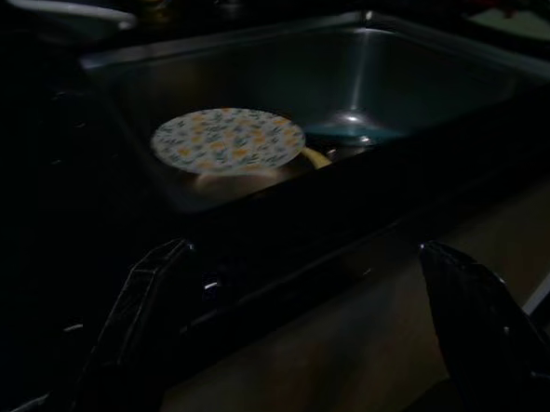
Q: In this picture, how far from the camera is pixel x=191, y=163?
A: 44 cm
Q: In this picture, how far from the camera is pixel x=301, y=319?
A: 20 cm
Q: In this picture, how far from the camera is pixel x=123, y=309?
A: 8 cm
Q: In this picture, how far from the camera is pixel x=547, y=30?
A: 57 cm
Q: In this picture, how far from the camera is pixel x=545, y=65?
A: 50 cm
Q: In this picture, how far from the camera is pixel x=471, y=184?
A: 24 cm
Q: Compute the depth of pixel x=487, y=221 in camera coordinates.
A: 27 cm
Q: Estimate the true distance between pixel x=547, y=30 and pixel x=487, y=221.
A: 50 cm
